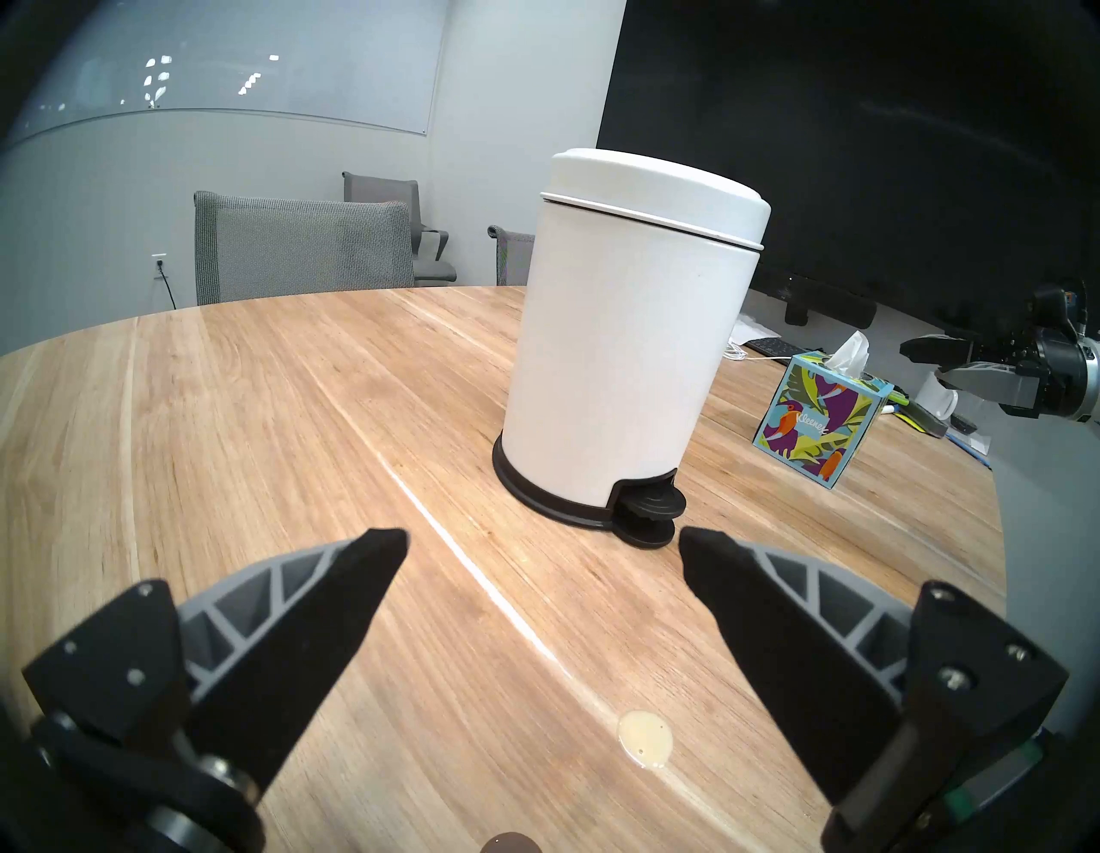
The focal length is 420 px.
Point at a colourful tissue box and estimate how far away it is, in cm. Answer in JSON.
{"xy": [819, 412], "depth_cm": 47.4}
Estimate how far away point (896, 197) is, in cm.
84.5
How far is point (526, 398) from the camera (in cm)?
33.6
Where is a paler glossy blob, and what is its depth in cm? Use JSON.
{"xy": [644, 736], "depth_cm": 20.6}
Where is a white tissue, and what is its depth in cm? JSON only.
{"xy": [852, 354], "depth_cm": 45.4}
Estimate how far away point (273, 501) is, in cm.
29.8
